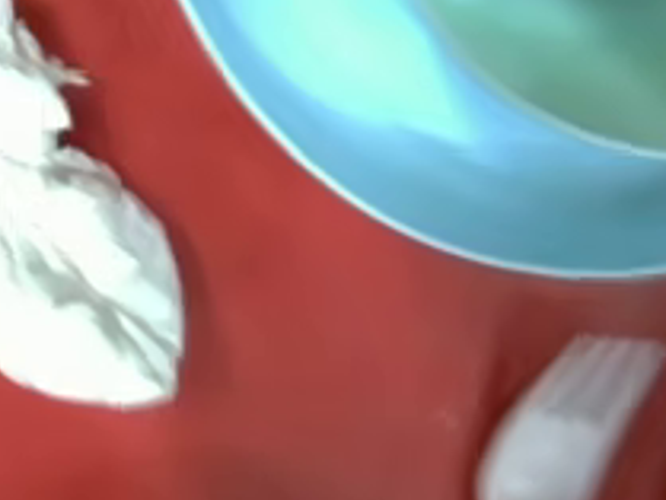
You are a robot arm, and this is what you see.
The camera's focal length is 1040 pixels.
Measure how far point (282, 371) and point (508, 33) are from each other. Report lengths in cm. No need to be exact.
Roughly 8 cm
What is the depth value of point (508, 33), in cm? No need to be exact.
Roughly 19 cm
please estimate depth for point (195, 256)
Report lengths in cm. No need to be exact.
Roughly 20 cm
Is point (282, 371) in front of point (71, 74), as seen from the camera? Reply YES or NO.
NO
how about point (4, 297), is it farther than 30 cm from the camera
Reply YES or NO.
NO
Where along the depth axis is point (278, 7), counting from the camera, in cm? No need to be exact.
Roughly 18 cm
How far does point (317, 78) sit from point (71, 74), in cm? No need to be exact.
Roughly 4 cm
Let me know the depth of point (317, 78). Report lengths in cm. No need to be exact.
Roughly 19 cm
